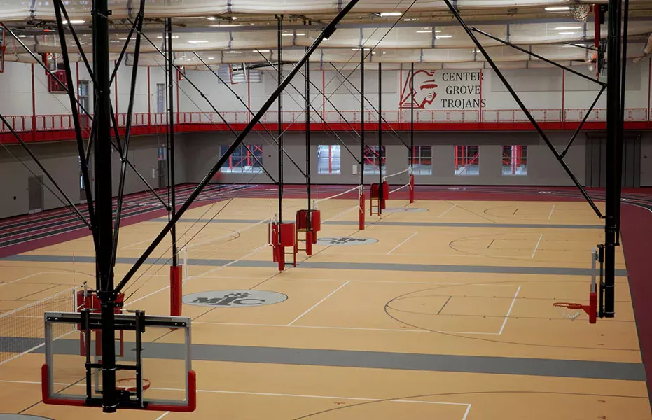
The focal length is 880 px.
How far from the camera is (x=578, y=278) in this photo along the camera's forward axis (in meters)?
22.2

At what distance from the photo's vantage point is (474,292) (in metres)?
20.4

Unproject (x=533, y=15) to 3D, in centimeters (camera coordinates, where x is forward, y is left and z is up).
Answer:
(3378, -799, 749)

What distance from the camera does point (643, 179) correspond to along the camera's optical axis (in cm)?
5175

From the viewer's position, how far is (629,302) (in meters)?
19.4

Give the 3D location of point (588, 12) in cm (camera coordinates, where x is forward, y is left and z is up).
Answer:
(2642, -789, 592)

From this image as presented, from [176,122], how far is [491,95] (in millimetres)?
19344

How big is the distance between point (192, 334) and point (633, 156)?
4084 cm

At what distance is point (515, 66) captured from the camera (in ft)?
162

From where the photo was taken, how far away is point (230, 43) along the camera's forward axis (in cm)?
3036

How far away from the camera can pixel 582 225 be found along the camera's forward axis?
33.6m

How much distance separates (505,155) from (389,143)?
26.0 feet

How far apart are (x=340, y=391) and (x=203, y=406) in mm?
2059

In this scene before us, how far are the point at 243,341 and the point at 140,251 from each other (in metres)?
12.0

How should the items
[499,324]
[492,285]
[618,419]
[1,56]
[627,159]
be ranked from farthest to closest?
1. [627,159]
2. [1,56]
3. [492,285]
4. [499,324]
5. [618,419]

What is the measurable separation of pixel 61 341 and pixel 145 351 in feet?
6.13

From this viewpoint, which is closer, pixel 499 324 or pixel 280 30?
pixel 499 324

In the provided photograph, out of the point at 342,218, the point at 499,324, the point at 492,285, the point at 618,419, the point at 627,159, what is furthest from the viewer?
the point at 627,159

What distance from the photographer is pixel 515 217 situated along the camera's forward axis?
120 ft

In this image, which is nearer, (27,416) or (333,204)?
(27,416)

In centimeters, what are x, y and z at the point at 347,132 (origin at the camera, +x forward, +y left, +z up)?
(5297, -127, 466)

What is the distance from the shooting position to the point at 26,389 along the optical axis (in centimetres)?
1323

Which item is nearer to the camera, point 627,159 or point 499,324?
point 499,324
